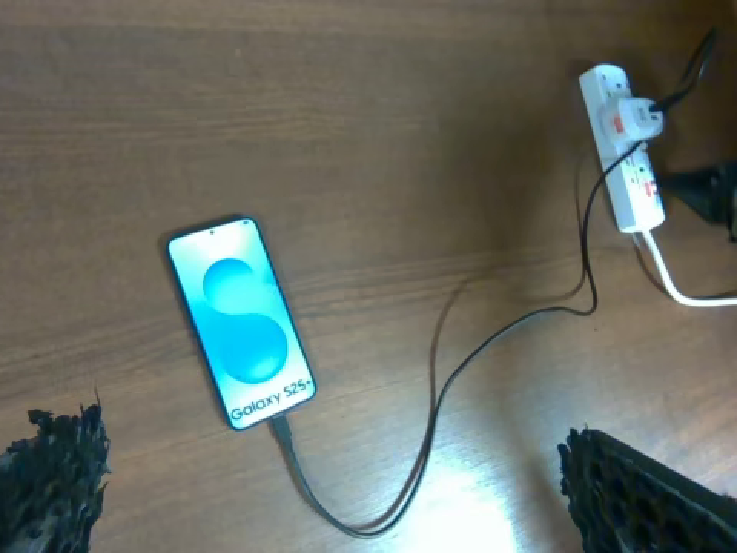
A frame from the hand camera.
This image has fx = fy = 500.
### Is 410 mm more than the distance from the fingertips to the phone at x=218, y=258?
Yes.

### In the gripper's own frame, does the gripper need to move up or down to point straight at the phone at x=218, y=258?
Down.

